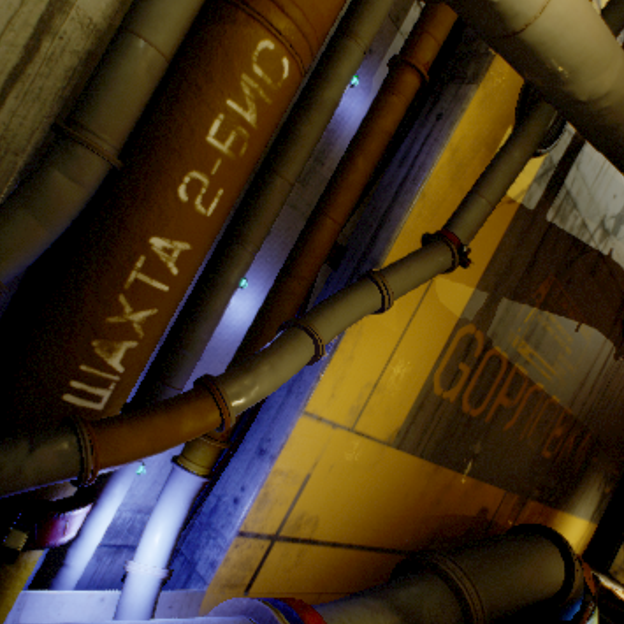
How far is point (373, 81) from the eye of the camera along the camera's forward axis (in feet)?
14.4

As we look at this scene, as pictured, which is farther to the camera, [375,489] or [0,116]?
[375,489]

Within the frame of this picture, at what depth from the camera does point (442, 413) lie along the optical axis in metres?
5.65

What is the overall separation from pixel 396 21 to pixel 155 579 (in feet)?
14.3

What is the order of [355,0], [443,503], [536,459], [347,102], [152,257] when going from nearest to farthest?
1. [152,257]
2. [355,0]
3. [347,102]
4. [443,503]
5. [536,459]

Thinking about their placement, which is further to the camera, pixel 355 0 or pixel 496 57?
pixel 496 57

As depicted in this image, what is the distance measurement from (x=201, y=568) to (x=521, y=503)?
5236 millimetres

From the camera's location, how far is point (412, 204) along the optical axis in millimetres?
4418

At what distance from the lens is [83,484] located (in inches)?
101

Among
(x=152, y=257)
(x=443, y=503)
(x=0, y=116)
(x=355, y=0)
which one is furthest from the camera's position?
(x=443, y=503)

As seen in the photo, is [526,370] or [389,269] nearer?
[389,269]

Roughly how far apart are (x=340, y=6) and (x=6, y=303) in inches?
98.5

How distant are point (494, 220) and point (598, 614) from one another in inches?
284

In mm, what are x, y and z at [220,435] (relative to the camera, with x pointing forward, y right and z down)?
(3953, -626, 871)

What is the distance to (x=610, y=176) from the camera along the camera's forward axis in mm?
6387

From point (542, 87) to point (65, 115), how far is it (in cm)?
272

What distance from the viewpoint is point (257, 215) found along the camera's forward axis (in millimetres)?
3625

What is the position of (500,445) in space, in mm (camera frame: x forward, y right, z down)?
(6750, 2351, 1668)

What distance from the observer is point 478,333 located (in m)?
5.62

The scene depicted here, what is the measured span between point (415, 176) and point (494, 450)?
3.82 metres

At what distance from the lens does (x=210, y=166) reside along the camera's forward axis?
2977 mm

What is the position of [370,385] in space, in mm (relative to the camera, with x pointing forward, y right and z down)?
(4771, 512, 642)

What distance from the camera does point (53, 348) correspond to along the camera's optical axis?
2.84 m
